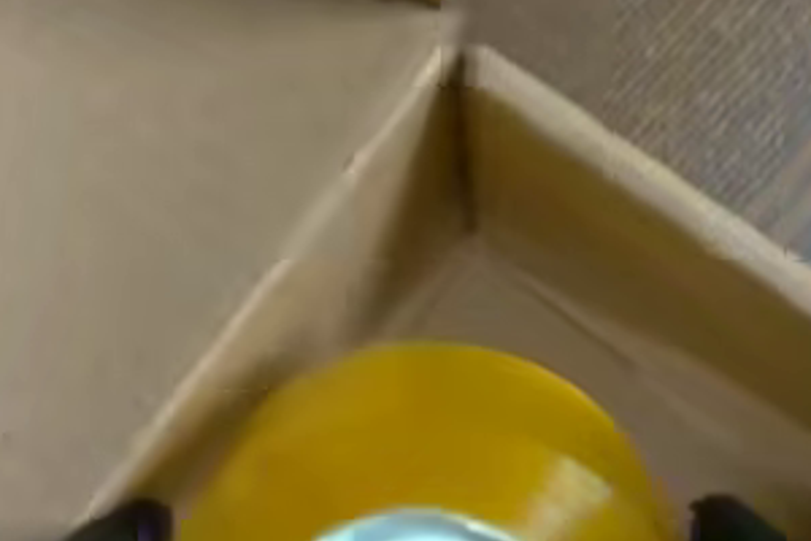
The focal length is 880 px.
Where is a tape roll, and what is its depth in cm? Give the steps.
Pixel: (431, 447)
Edges: (179, 528), (671, 528)
Size in the image = 671 - 179 = 492 px
True size: about 4.6 cm
Depth = focal length * true size / size in the image = 880 * 4.6 / 492 = 8.2 cm
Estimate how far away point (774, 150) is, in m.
0.19
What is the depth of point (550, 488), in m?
0.08
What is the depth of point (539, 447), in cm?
8.0
